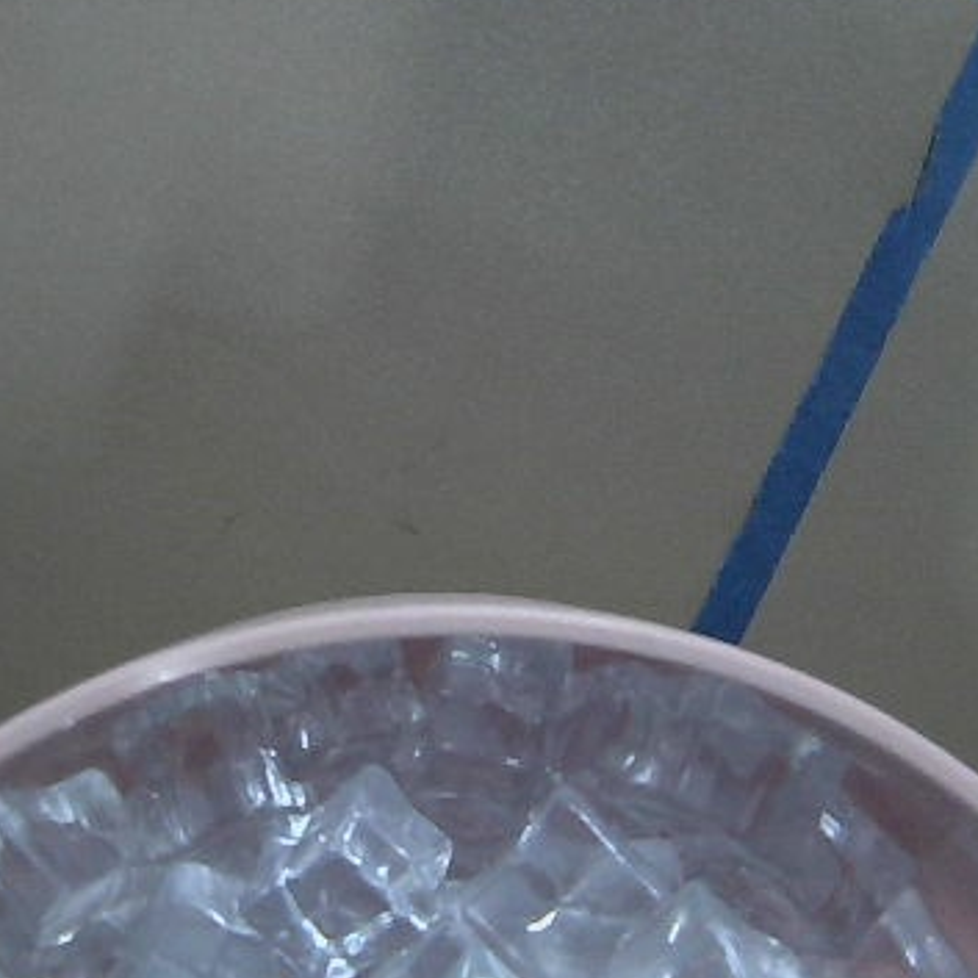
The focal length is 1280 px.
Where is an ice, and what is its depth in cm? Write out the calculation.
Location: (353, 887)
Opposite edges: (281, 954), (423, 818)
Size in the image = √((423 - 281)² + (954 - 818)²) = 197 px
Actual size ≈ 3.0 cm
Distance = focal length × actual size / size in the image = 1280 × 3.0 / 197 = 19.5 cm
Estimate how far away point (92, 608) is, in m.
0.24
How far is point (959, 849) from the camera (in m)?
0.17
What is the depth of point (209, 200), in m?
0.24
